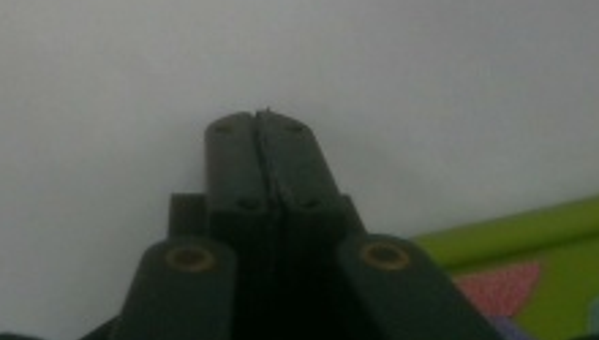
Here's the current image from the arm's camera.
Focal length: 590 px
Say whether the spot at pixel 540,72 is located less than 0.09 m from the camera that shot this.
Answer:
No
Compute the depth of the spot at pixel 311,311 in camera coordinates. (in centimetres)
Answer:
7.9 cm
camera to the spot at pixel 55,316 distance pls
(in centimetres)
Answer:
11.1 cm
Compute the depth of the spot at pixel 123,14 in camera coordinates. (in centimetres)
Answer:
11.4 cm
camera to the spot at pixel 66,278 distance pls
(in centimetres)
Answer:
11.1 cm
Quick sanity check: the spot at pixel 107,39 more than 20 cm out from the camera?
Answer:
No
